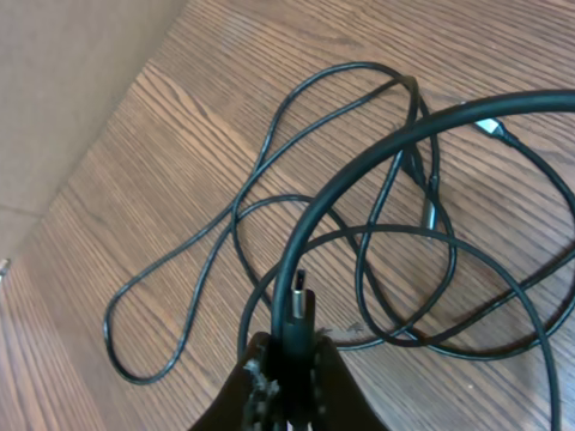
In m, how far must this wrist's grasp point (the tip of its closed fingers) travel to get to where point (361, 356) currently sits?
0.185

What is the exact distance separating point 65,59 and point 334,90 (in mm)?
279

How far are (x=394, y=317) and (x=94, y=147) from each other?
0.382 metres

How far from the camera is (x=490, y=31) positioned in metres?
0.269

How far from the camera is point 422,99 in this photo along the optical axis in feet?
0.916

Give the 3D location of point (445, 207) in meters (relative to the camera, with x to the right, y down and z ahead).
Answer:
(0.106, -0.005, 0.257)

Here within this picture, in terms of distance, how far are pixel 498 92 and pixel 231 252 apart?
233 mm

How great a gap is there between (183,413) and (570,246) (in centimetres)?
30.6

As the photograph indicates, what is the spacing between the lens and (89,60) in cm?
41.0

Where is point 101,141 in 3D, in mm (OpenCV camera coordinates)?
(-212, -84, 448)

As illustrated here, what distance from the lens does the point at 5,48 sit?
14.09 inches

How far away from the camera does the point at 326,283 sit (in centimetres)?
28.6

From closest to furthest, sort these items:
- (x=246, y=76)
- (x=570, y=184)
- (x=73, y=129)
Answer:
(x=570, y=184) → (x=246, y=76) → (x=73, y=129)

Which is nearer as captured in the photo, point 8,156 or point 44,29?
point 44,29

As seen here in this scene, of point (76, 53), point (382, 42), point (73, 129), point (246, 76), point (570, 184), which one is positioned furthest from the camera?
point (73, 129)

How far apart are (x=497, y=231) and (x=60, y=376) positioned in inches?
16.74

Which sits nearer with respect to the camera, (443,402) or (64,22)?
(443,402)

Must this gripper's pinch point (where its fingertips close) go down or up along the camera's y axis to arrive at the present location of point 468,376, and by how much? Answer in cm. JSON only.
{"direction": "down", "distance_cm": 6.4}

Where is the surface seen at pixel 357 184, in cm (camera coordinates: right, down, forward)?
(5.3, -2.3, 29.0)

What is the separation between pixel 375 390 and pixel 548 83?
23.0 cm

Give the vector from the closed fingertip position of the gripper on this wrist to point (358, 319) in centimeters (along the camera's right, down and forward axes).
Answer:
(4.8, 3.8, 17.4)

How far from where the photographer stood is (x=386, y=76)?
0.299 metres

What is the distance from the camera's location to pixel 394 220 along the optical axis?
0.892 ft

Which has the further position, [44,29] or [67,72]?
[67,72]

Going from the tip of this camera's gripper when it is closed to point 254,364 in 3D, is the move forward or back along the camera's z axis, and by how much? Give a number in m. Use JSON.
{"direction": "back", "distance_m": 0.021}

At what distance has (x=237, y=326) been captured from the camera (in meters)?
0.313

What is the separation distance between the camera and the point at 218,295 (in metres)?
0.328
